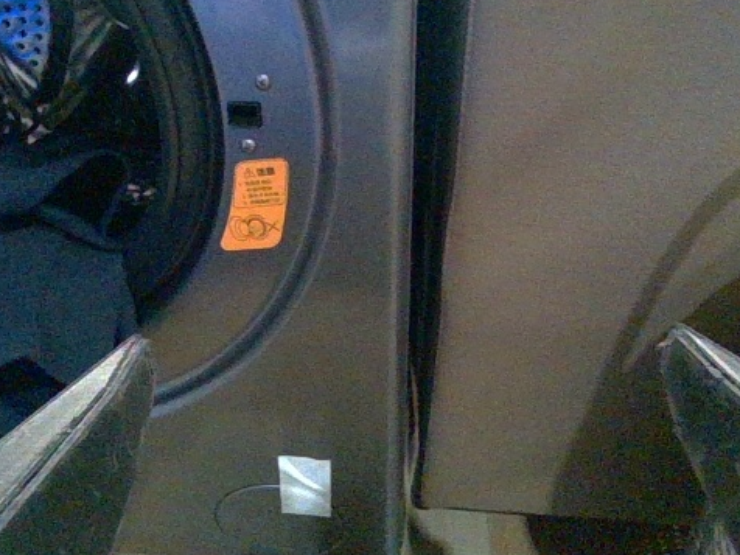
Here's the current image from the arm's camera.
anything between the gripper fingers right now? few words No, gripper is empty
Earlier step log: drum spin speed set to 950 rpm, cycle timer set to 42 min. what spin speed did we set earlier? 950 rpm
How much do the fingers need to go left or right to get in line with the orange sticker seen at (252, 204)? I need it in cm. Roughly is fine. left: 6
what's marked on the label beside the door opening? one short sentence It has a warning triangle, dark printed text and a line drawing on an orange background.
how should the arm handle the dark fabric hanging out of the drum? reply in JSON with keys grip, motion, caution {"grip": "pinch a thick fold of the fabric", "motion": "pull or push slowly through the opening", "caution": "don't snag it on the door seal or latch"}
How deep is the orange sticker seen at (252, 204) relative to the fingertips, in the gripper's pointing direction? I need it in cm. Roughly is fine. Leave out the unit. 23
